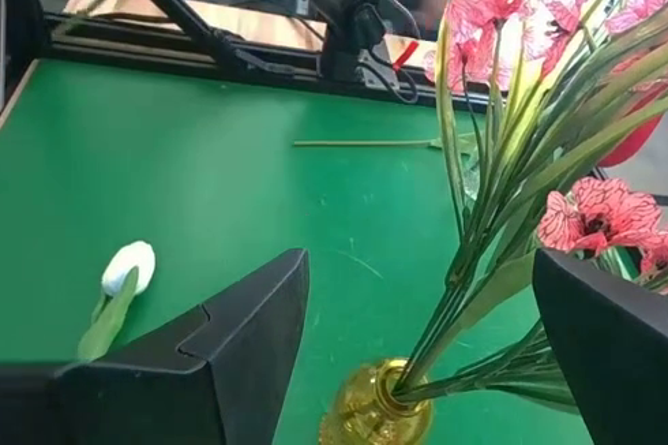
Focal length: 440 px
Would it be a mistake to describe the white tulip located at (134, 255) as being to the left of the vase located at (367, 419) in this photo?
no
If my eyes are on the vase located at (367, 419) and I'm where the camera is, should I glance left or right to spot the white tulip located at (134, 255)?
left
